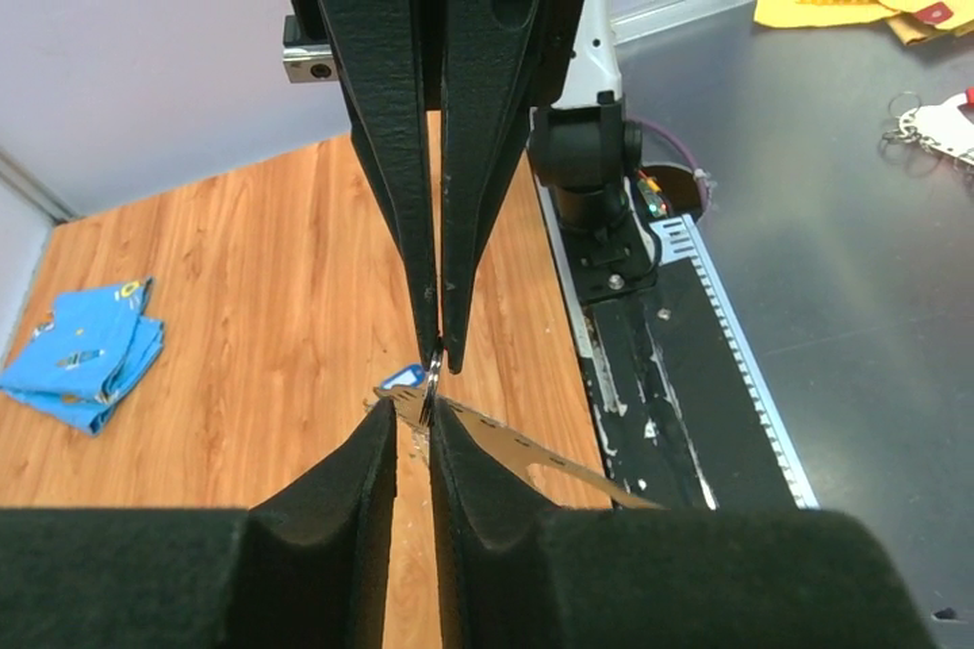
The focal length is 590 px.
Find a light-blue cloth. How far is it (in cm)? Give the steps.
Location: (83, 361)
Edge pixels: (44, 412), (141, 280)
Size in the image = √((141 - 44)² + (412 - 280)²) = 164 px
Physical size ≈ 19.0 cm
Distance = focal length × physical size / size in the image = 590 × 19.0 / 164 = 68.4 cm
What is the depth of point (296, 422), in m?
0.567
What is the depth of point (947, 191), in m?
0.479
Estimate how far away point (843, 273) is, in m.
0.473
